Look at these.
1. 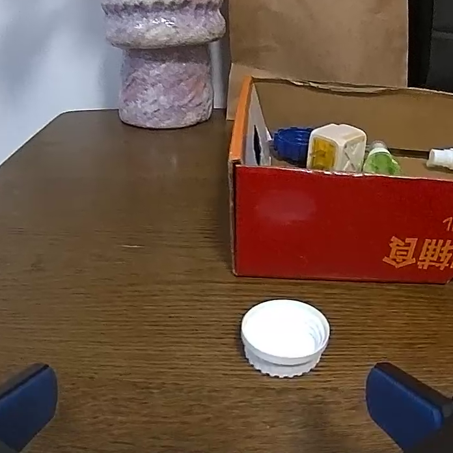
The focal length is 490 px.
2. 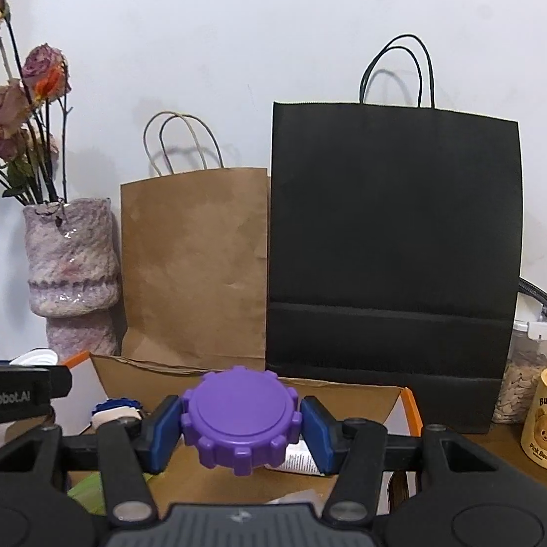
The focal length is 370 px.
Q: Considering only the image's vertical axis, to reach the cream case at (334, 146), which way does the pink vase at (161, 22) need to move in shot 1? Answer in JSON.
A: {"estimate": "down"}
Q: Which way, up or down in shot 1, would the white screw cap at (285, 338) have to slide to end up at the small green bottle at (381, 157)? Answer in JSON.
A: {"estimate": "up"}
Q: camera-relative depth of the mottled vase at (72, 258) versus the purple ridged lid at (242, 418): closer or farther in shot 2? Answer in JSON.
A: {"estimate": "farther"}
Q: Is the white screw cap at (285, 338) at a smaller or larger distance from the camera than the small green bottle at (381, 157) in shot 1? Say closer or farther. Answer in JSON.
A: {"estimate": "closer"}
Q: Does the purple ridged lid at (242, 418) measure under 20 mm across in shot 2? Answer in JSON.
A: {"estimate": false}
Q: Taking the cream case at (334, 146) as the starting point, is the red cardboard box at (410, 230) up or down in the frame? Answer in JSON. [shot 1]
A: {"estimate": "down"}
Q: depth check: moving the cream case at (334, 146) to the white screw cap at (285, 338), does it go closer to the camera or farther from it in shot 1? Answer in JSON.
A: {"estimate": "closer"}
